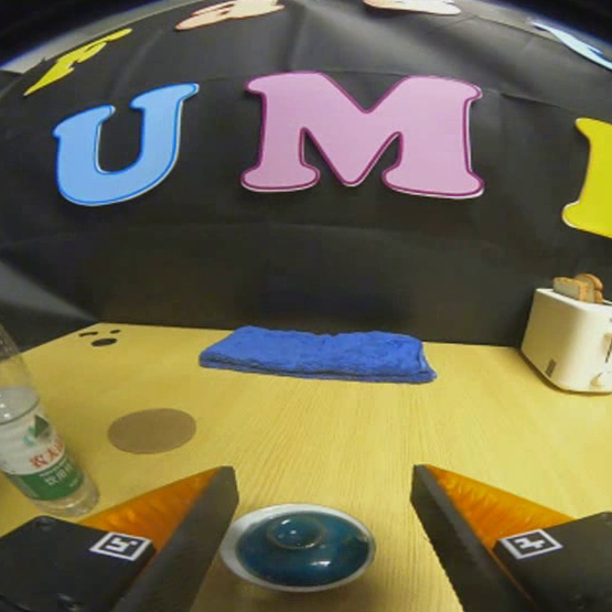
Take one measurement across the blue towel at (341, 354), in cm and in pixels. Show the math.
Physical span ~ 35.7 cm
Edges: (206, 349), (425, 358)
Apparent span = sqrt((425 - 206)**2 + (358 - 349)**2) = 219 px
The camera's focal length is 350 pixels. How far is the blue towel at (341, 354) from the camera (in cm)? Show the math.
Distance from the camera = focal length * physical span / apparent span = 350 * 35.7 / 219 = 57.1 cm
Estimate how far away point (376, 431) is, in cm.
37.6
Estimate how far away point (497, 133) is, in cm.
45.3
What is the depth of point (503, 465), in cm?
30.1
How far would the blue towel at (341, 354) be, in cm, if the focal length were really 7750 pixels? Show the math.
Distance from the camera = focal length * physical span / apparent span = 7750 * 35.7 / 219 = 1263.4 cm
